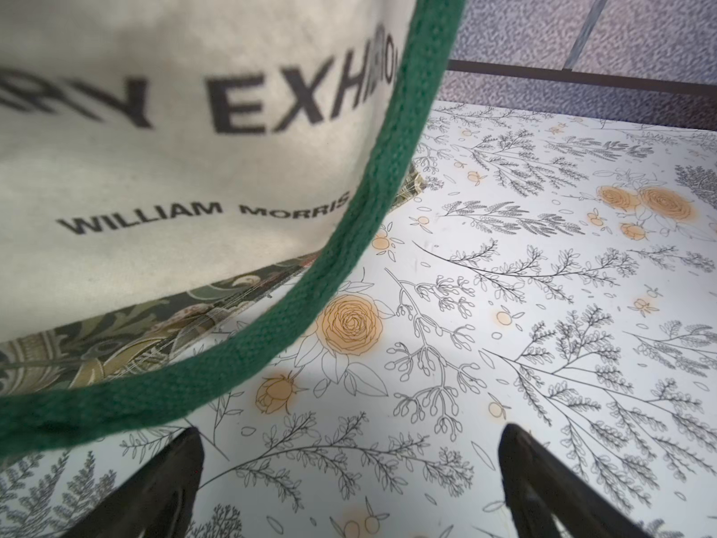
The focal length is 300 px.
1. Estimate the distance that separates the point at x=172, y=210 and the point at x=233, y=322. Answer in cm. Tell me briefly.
They're about 11.6 centimetres apart.
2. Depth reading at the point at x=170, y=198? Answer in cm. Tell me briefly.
That's 7.3 centimetres.
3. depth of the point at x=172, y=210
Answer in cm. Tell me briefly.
I'd say 7.7 centimetres.
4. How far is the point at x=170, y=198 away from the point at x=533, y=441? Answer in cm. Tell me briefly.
~11.2 centimetres
